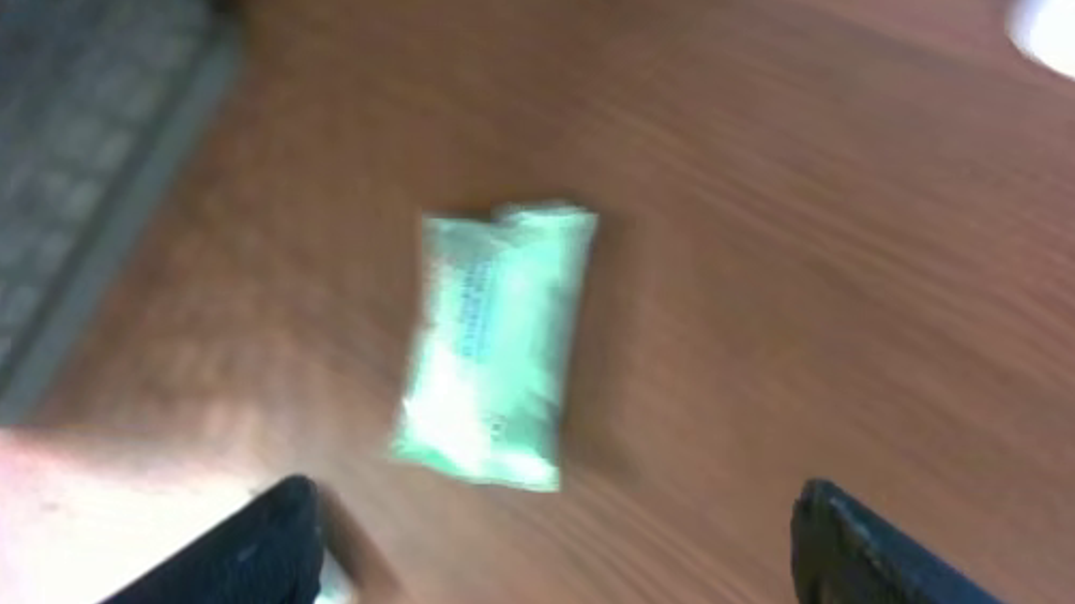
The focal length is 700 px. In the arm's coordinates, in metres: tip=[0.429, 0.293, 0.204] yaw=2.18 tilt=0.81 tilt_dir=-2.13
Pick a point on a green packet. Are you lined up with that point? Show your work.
Green packet: pixel (504, 264)
Spot straight below the gripper: (750, 488)
Error right in the image ≈ -0.098 m
Error up in the image ≈ 0.097 m
Image right, in the arm's axes = (cos(yaw), sin(yaw)) = (cos(2.18), sin(2.18)) = (-0.572, 0.820)
Image up, in the arm's axes = (-sin(yaw), cos(yaw)) = (-0.820, -0.572)
Move = error right × image right + error up × image up = -0.098 × (-0.572, 0.820) + 0.097 × (-0.820, -0.572) = (-0.023, -0.136) m
Target = tip + move = (0.429, 0.293) + (-0.023, -0.136) = (0.406, 0.157) m
Distance to move = √((-0.023)² + (-0.136)²) = 0.138 m
Lined up (within 0.02 m)? 0.138 ≥ 0.02, so no
